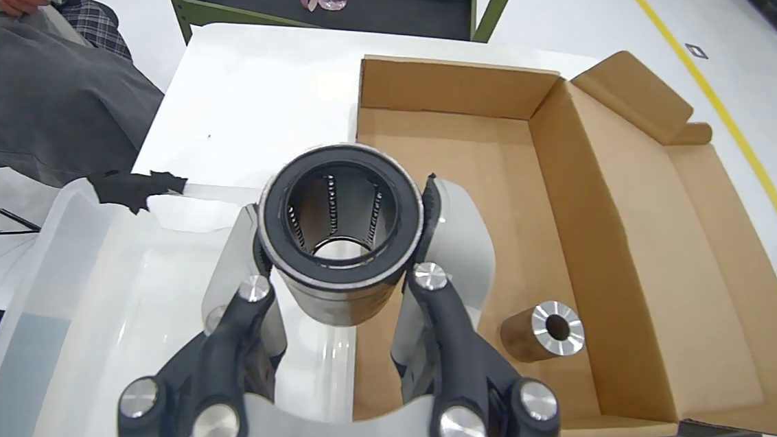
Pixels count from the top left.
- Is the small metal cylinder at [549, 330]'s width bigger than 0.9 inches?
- Yes
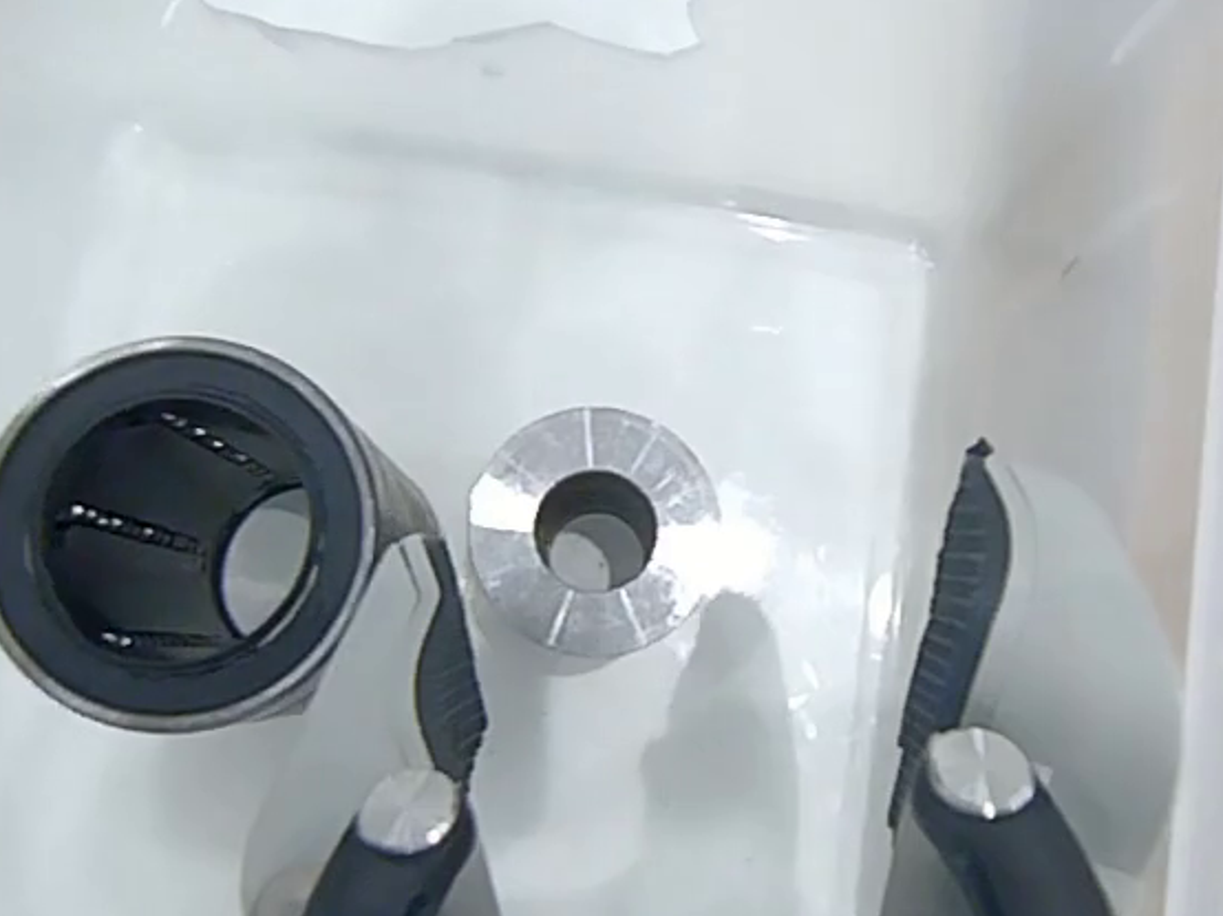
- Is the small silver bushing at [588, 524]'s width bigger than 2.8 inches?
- No
